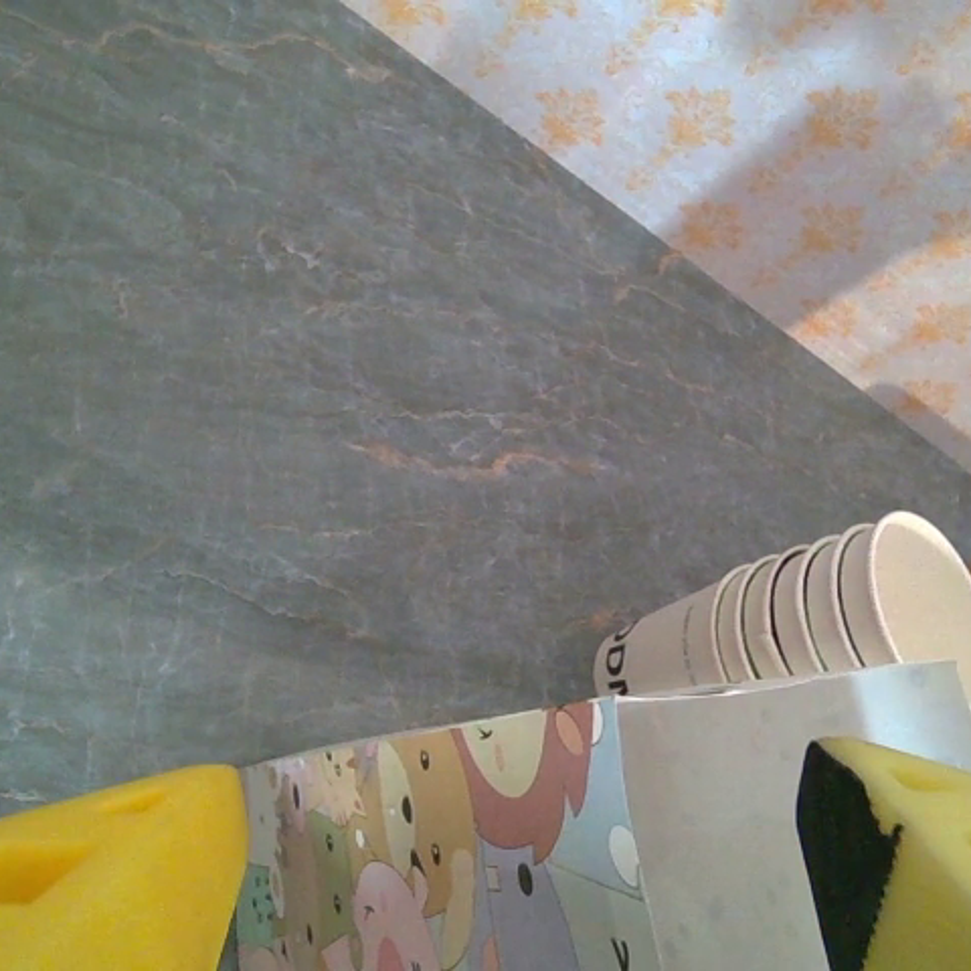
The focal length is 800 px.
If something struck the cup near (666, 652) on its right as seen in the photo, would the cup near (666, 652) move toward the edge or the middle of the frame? The middle
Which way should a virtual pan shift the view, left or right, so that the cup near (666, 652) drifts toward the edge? Left
